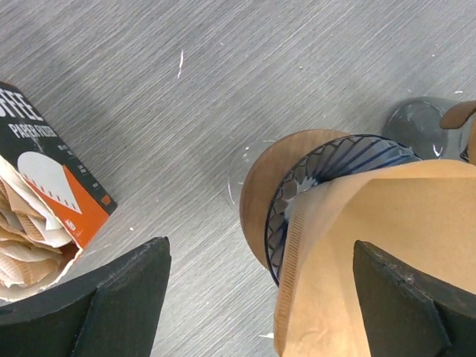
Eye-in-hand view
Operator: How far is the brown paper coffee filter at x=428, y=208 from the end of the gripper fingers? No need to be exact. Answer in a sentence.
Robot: The straight-line distance between the gripper tips and the brown paper coffee filter at x=428, y=208 is 3 in.
